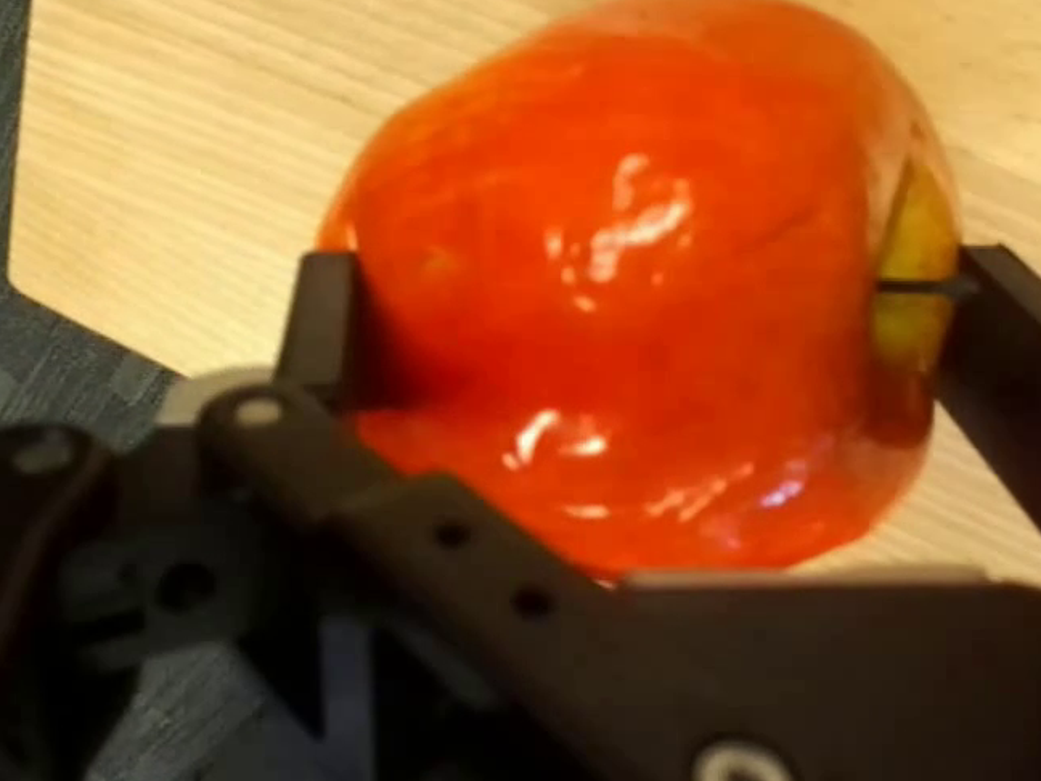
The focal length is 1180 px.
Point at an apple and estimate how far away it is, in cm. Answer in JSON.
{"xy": [625, 217], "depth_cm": 13.1}
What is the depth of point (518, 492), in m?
0.140
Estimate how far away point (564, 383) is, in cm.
13.5
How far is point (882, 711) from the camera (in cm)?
8.3
